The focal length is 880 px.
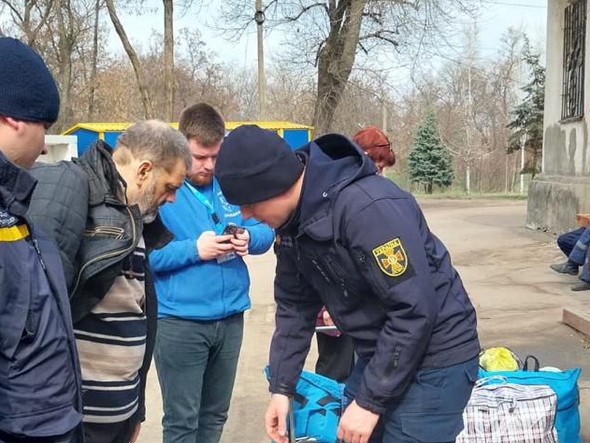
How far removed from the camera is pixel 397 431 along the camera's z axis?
2.71 metres

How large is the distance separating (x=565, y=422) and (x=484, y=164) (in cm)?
5308

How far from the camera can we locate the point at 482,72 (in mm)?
62525

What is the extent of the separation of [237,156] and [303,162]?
230 millimetres

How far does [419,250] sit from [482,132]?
57.6 m

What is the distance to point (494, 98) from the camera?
196 ft

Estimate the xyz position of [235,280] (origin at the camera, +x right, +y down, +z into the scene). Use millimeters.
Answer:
(-268, 265, 3925)

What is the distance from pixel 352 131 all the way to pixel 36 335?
25.6 meters

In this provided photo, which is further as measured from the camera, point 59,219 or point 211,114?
point 211,114

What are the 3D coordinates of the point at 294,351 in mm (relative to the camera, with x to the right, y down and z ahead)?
(-4, 478, 3217)

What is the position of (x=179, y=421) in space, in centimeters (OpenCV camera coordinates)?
(-51, 88, 378)

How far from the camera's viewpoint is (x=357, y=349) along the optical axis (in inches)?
116

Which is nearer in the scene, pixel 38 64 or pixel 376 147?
pixel 38 64

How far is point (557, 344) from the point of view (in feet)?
26.4

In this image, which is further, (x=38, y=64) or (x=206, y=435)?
(x=206, y=435)

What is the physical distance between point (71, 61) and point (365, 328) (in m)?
32.9

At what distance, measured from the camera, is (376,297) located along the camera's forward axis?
8.96 feet

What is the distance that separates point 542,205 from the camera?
17057mm

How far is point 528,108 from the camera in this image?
4089 centimetres

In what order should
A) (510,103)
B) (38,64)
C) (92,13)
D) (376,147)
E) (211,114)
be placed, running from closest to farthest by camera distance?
(38,64) → (211,114) → (376,147) → (92,13) → (510,103)

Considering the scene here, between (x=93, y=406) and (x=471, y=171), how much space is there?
182ft

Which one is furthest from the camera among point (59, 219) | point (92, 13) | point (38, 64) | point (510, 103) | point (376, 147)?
point (510, 103)

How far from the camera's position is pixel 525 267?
1306 centimetres
